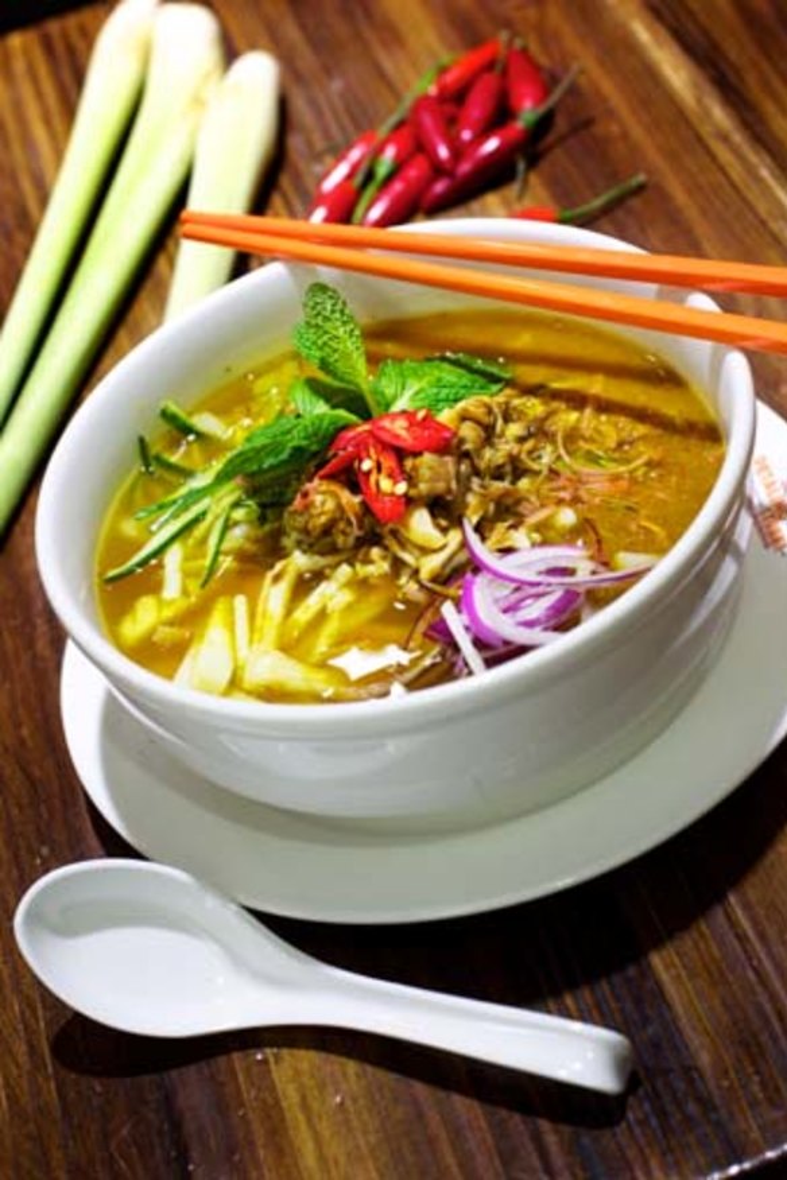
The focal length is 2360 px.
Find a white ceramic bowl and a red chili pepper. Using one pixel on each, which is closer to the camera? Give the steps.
White ceramic bowl: pixel (430, 726), depth ≈ 50.9 cm
Red chili pepper: pixel (489, 156), depth ≈ 75.1 cm
Comparison: 50.9 < 75.1
Closer to the camera: white ceramic bowl
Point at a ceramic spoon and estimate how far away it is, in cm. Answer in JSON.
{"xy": [262, 978], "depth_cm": 54.5}
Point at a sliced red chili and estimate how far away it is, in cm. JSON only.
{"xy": [413, 430], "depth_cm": 57.4}
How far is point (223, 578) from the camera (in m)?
0.596
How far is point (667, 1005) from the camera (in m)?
0.535
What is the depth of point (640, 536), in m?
0.571
